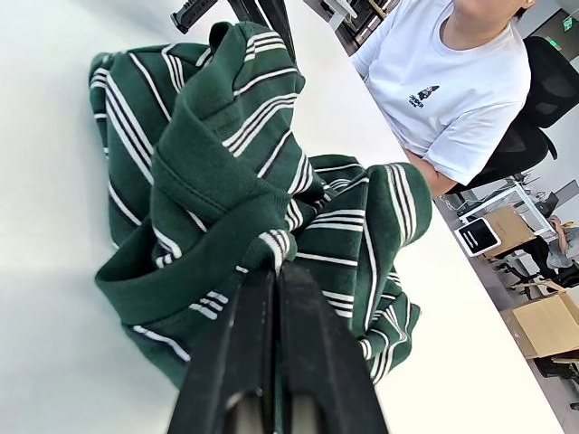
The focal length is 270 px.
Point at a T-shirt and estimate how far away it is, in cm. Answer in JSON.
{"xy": [449, 103], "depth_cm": 69.3}
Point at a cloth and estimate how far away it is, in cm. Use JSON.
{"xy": [218, 196], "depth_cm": 10.5}
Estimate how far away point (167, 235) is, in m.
0.11
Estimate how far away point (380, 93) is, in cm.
78.1
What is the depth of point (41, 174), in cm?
12.8
